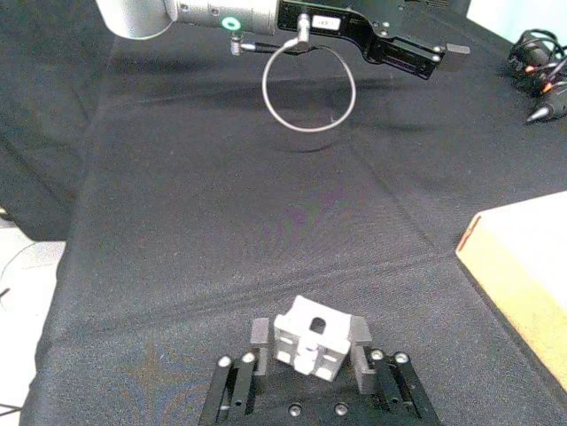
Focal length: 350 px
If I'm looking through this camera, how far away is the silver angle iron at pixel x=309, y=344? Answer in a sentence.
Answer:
The silver angle iron at pixel x=309, y=344 sits 15.4 cm from the camera.
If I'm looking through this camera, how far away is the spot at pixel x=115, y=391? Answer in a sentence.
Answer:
The spot at pixel x=115, y=391 sits 17.8 cm from the camera.
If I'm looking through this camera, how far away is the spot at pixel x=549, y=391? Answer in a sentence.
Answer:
The spot at pixel x=549, y=391 sits 18.4 cm from the camera.
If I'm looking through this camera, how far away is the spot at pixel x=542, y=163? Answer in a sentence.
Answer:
The spot at pixel x=542, y=163 sits 32.5 cm from the camera.
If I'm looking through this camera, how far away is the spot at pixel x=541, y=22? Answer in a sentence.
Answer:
The spot at pixel x=541, y=22 sits 76.8 cm from the camera.
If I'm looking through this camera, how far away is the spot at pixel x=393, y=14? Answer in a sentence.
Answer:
The spot at pixel x=393, y=14 sits 26.0 cm from the camera.
